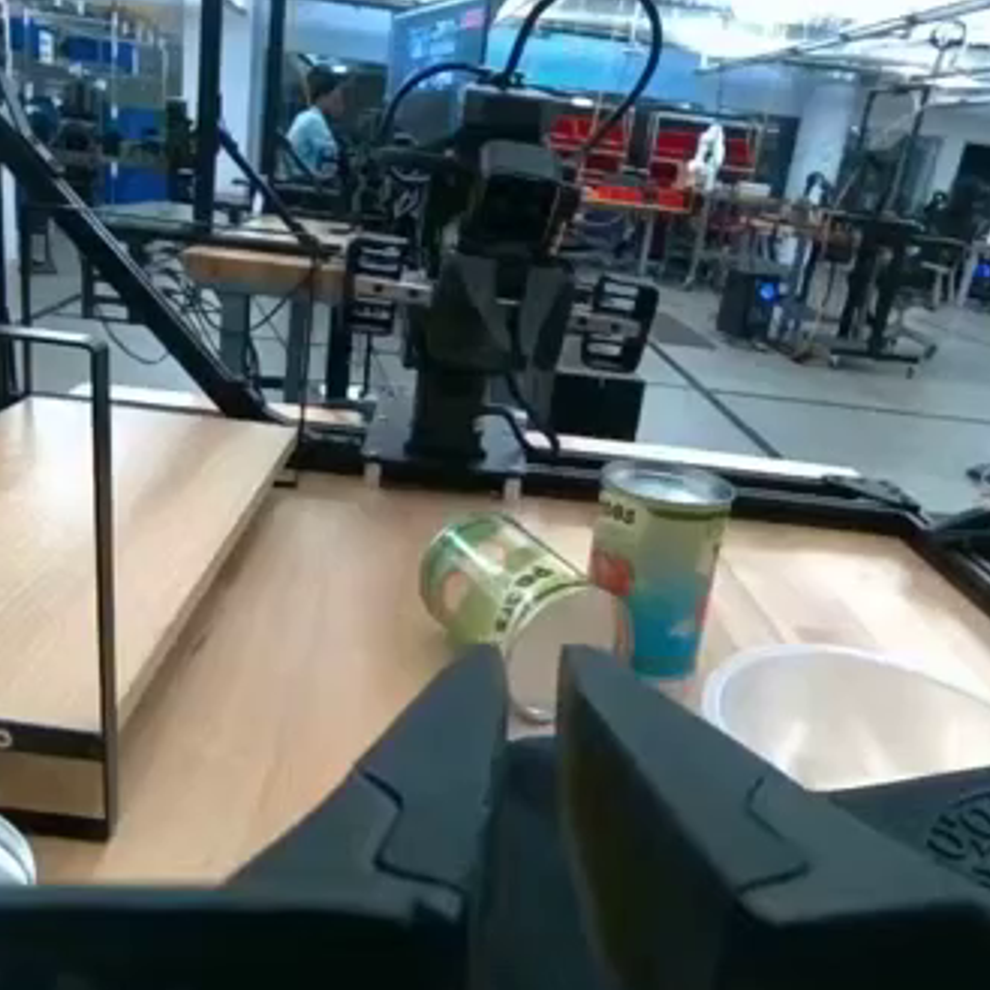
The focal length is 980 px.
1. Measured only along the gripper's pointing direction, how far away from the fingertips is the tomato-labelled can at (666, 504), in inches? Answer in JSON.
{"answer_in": 13.8}
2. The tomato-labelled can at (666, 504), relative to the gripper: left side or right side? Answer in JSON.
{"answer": "right"}
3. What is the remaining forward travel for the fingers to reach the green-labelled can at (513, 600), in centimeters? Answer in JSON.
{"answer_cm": 29.4}
